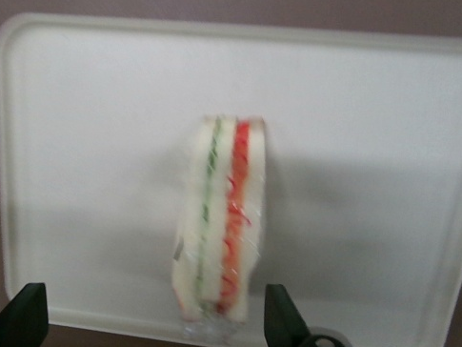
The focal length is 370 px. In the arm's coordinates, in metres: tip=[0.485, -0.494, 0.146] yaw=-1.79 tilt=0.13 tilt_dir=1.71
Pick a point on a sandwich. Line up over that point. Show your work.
Sandwich: pixel (222, 218)
Going straight down, the gripper lands at: (181, 228)
Error right in the image ≈ 0.026 m
Error up in the image ≈ 0.007 m
Image right, in the arm's axes = (cos(yaw), sin(yaw)) = (cos(-1.79), sin(-1.79)) = (-0.217, -0.976)
Image up, in the arm's axes = (-sin(yaw), cos(yaw)) = (0.976, -0.217)
Move = error right · image right + error up · image up = 0.026 · (-0.217, -0.976) + 0.007 · (0.976, -0.217) = (0.001, -0.027) m
New position = tip + move = (0.485, -0.494) + (0.001, -0.027) = (0.486, -0.521) m
Length of the move = √(0.001² + (-0.027)²) = 0.027 m
Lined up to begin with (within 0.02 m)? 0.027 ≥ 0.02, so no
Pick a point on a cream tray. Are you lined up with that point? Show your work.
Cream tray: pixel (89, 128)
Going straight down, the gripper lands at: (181, 228)
Error right in the image ≈ -0.084 m
Error up in the image ≈ 0.056 m
Image right, in the arm's axes = (cos(yaw), sin(yaw)) = (cos(-1.79), sin(-1.79)) = (-0.217, -0.976)
Image up, in the arm's axes = (-sin(yaw), cos(yaw)) = (0.976, -0.217)
Move = error right · image right + error up · image up = -0.084 · (-0.217, -0.976) + 0.056 · (0.976, -0.217) = (0.073, 0.070) m
New position = tip + move = (0.485, -0.494) + (0.073, 0.070) = (0.558, -0.424) m
Length of the move = √(0.073² + 0.070²) = 0.101 m
Lined up (within 0.02 m)? 0.101 ≥ 0.02, so no
